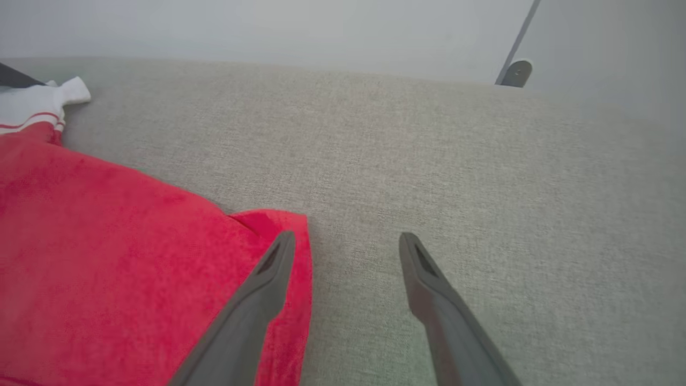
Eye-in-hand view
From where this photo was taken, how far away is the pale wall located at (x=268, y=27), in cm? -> About 45 centimetres.
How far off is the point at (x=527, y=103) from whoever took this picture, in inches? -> 10 inches from the camera.
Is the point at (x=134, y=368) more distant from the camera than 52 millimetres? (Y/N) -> Y
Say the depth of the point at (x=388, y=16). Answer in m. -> About 0.41 metres from the camera.
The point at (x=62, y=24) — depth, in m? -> Looks like 0.48 metres.
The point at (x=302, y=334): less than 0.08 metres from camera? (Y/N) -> N
